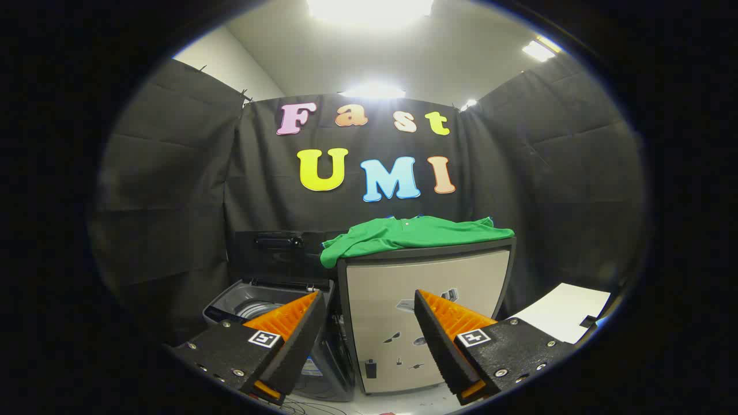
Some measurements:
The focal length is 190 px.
**Question:** Checking: how far is the washing machine at (x=260, y=308) from my camera right now? Use m. No need to be exact. Reply in plain English.
**Answer:** Maybe 0.50 m.

**Question:** Checking: how far is the small beige cabinet at (x=384, y=319) from my camera right now? Use m. No need to be exact. Reply in plain English.
**Answer:** Maybe 0.33 m.

**Question:** Checking: how far is the spot at pixel (x=289, y=284) from my camera right now? Use m. No need to be exact. Reply in plain English.
**Answer:** Maybe 0.58 m.

**Question:** Checking: how far is the spot at pixel (x=294, y=163) from my camera right now? Use m. No need to be exact. Reply in plain English.
**Answer:** Maybe 1.07 m.

**Question:** Checking: how far is the spot at pixel (x=284, y=112) from my camera right now? Use m. No need to be exact. Reply in plain English.
**Answer:** Maybe 1.07 m.

